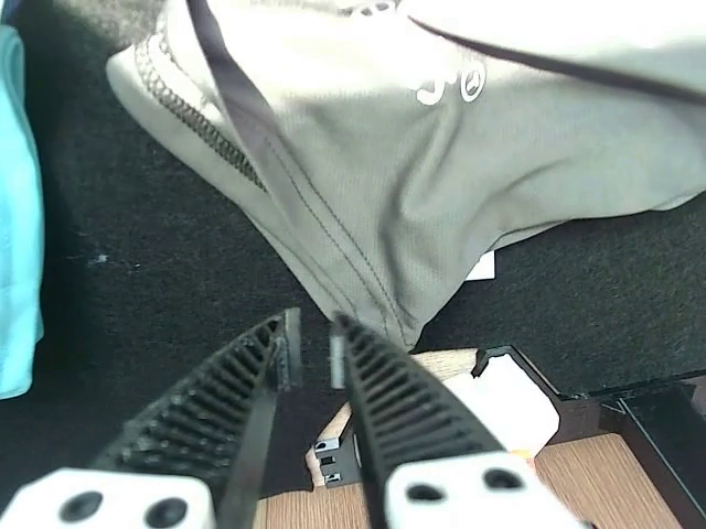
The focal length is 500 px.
sensor-to-point at (110,40) distance: 16.2 centimetres
the point at (513,373) or the point at (194,413) nearer camera: The point at (194,413)
the point at (191,247) distance from the point at (110,40): 7.9 centimetres
shallower of the point at (191,247) and the point at (514,495): The point at (514,495)
depth to the point at (65,283): 20.7 centimetres
the point at (102,320) depth from viewpoint: 21.7 centimetres
